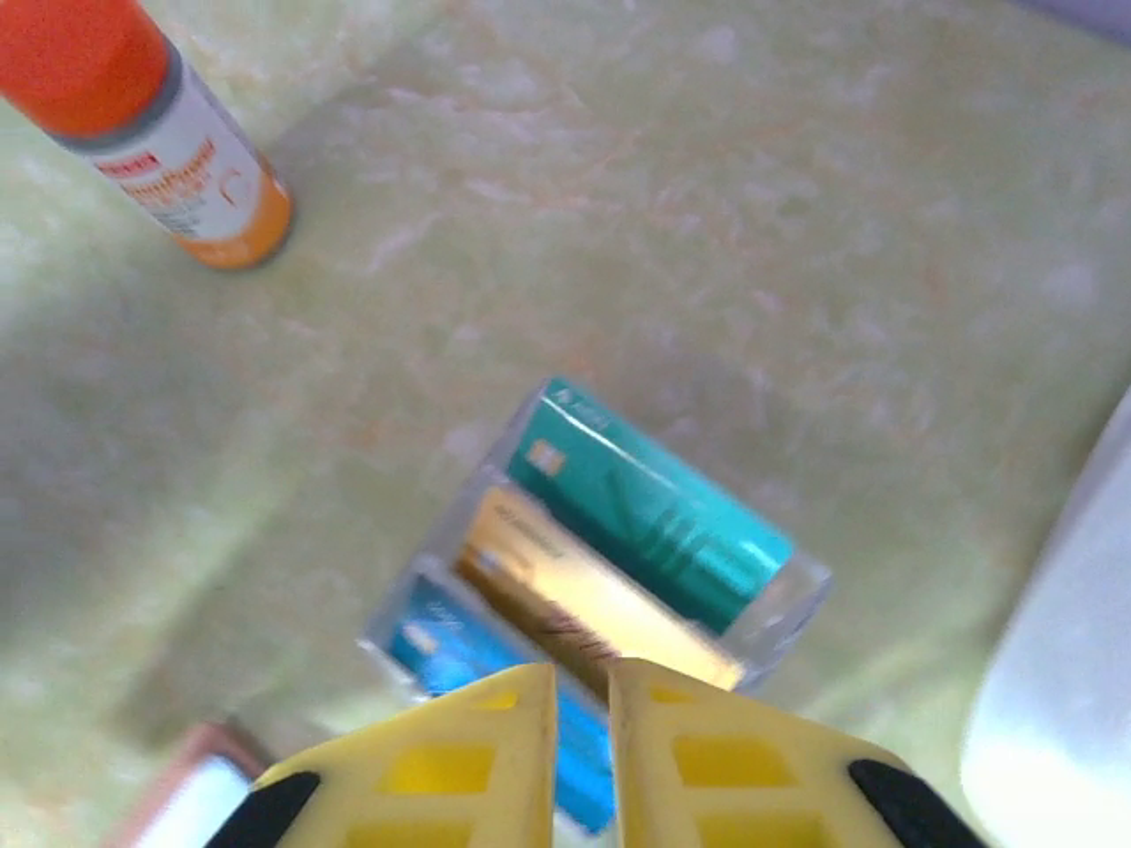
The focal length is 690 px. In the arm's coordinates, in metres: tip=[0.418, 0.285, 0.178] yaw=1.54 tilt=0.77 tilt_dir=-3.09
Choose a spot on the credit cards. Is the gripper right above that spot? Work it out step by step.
Credit cards: at (621, 560)
Where the gripper would land: (618, 674)
Error right in the image: about 0.003 m
Error up in the image: about 0.034 m
Image right, in the arm's axes = (cos(yaw), sin(yaw)) = (cos(1.54), sin(1.54)) = (0.031, 1.000)
Image up, in the arm's axes = (-sin(yaw), cos(yaw)) = (-1.000, 0.031)
Move = error right * image right + error up * image up = 0.003 * (0.031, 1.000) + 0.034 * (-1.000, 0.031) = (-0.034, 0.004) m
Goal = tip + move = (0.418, 0.285) + (-0.034, 0.004) = (0.384, 0.289) m
Distance to move = sqrt((-0.034)^2 + 0.004^2) = 0.034 m
Lined up (within 0.02 m)? 0.034 >= 0.02, so no
